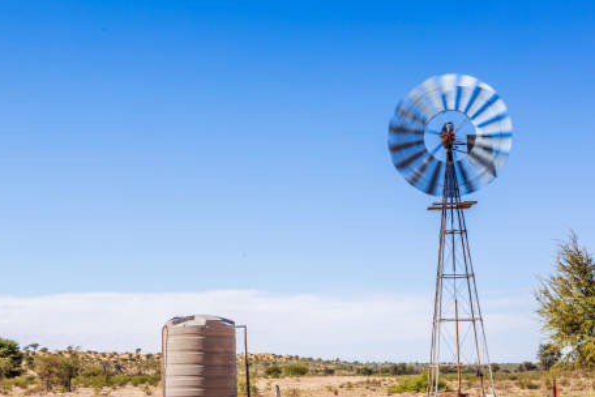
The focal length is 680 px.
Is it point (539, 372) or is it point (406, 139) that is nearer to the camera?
point (406, 139)

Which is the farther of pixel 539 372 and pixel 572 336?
pixel 539 372

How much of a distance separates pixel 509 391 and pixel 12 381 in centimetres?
3632

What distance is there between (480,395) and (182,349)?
48.5 ft

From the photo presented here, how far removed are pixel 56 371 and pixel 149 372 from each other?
2758 cm

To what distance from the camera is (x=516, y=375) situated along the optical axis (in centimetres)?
5453

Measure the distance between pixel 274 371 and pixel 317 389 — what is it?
21901 mm

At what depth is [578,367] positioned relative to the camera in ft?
82.9

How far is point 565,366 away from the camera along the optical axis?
25.4 m

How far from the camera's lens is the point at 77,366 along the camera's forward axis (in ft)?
162

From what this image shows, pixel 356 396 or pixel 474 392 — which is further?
pixel 356 396

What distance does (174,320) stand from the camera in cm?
2657

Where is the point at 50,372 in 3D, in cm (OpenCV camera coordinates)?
(-1738, 1224, 4754)

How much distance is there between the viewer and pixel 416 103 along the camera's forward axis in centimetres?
2827

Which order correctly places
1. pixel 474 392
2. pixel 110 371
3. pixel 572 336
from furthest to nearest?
pixel 110 371
pixel 474 392
pixel 572 336

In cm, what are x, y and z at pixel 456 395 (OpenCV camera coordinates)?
(744, 921, 3156)

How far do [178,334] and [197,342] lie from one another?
2.80 ft

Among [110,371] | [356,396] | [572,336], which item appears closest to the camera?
[572,336]

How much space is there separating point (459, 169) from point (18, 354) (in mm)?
58510

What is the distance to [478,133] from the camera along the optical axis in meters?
28.4

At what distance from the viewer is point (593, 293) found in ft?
83.8

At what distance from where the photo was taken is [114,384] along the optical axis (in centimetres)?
5078

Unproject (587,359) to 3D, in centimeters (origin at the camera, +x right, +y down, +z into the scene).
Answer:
(1047, 581, 2423)
